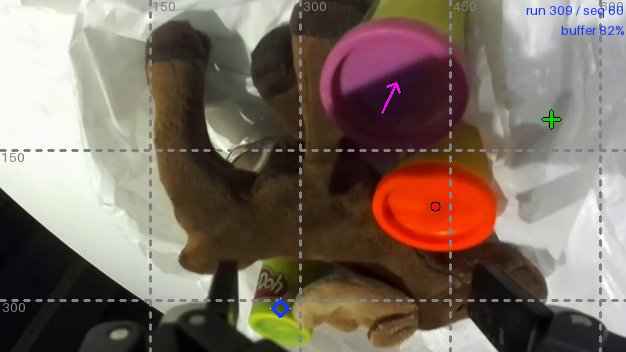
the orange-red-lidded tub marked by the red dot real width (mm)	48
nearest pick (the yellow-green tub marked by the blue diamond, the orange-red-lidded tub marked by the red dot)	orange-red-lidded tub
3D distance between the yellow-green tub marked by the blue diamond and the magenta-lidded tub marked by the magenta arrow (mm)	136
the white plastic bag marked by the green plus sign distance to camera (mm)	162
